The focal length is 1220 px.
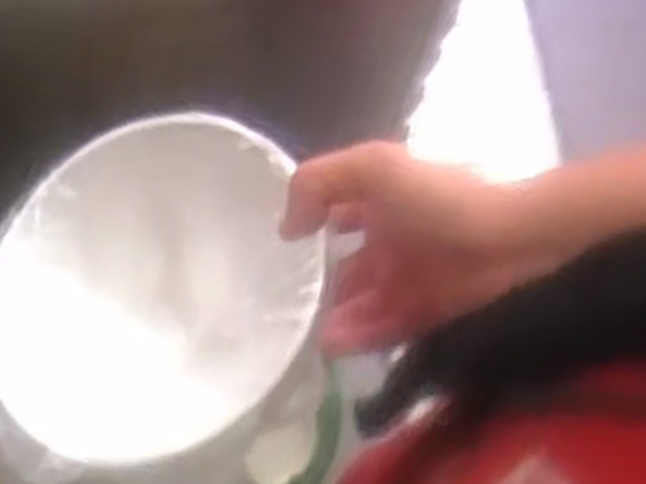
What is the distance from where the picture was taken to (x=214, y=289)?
0.58 metres

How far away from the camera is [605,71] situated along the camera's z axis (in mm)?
1819

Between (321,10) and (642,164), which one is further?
(321,10)

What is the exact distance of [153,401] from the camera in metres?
0.63

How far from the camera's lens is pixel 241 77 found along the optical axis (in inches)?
32.89

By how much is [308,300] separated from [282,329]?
0.02 metres

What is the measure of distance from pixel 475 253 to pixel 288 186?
90 millimetres

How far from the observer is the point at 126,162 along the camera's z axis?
0.58 metres

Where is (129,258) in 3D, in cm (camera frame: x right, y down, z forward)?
(-9.5, 0.8, 59.5)

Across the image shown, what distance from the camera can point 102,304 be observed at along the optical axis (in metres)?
0.61

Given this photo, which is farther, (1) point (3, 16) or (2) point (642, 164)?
(1) point (3, 16)

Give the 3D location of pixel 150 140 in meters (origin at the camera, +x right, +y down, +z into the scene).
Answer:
(-0.082, -0.048, 0.578)

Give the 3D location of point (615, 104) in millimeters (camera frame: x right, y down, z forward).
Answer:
(414, -195, 1841)

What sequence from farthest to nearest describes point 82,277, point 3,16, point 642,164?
point 3,16 → point 82,277 → point 642,164

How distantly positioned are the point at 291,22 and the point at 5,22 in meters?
0.18

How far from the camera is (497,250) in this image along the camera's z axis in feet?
1.65

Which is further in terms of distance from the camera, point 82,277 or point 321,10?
point 321,10

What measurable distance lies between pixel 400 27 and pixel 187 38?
0.14 m

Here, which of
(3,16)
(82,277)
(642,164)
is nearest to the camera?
(642,164)

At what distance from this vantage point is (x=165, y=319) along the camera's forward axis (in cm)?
60.4

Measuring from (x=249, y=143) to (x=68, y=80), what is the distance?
0.939 feet

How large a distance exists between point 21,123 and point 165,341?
0.920 ft

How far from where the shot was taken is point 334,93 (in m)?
0.87
